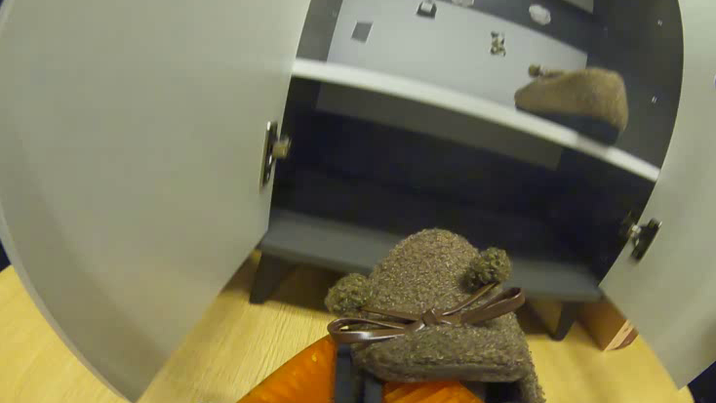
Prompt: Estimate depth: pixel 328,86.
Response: Roughly 518 mm.

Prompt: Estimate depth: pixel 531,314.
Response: Roughly 455 mm.

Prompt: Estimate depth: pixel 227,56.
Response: Roughly 157 mm.

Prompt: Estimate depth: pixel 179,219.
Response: Roughly 164 mm.

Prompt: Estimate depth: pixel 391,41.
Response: Roughly 505 mm.

